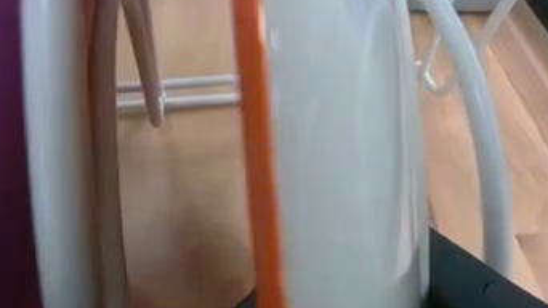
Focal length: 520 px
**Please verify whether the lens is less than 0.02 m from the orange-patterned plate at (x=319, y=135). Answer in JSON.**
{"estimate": false}

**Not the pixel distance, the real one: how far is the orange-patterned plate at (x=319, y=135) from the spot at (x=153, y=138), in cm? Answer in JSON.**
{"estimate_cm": 23.0}

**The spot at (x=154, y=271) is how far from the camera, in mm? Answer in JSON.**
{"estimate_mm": 225}

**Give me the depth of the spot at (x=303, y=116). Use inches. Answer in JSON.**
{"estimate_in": 2.1}

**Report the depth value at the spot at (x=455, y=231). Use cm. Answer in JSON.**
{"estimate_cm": 24.2}

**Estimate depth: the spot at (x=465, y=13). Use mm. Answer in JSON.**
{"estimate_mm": 364}

